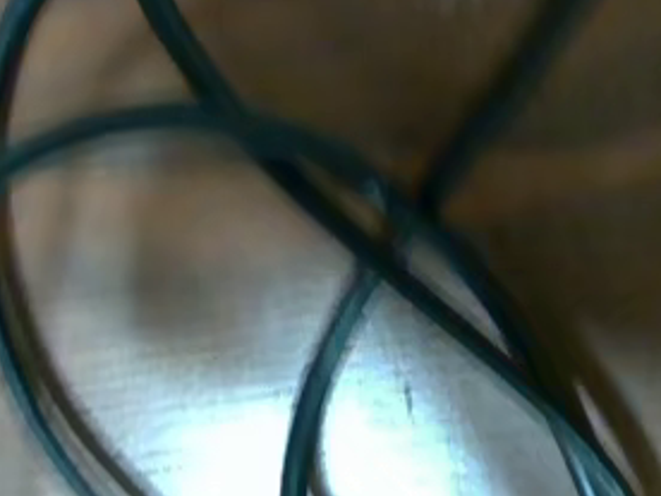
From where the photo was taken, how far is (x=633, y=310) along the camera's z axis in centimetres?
11.7

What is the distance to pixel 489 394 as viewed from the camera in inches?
4.84

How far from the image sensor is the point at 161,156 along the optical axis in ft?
0.408

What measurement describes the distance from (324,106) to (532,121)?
3.1 centimetres

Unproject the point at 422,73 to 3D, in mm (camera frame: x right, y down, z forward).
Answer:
(14, -26, 116)

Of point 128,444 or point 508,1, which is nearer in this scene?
point 508,1

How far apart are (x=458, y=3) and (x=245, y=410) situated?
0.073 m

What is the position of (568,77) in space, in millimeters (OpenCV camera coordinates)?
(35, -25, 113)

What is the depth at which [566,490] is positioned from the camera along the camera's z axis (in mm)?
124

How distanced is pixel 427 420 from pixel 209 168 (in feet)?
0.175

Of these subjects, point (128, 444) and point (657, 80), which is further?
point (128, 444)

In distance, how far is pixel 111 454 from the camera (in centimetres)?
13.5

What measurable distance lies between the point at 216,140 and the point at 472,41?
4.2cm

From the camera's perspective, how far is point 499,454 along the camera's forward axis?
0.408 feet

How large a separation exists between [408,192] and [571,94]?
0.091 feet

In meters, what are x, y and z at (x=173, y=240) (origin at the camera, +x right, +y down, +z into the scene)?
(-0.025, -0.001, 0.127)

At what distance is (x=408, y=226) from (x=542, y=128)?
0.081 ft

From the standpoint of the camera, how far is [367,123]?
119 mm

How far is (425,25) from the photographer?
0.115 m

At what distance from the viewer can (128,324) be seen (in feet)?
0.428
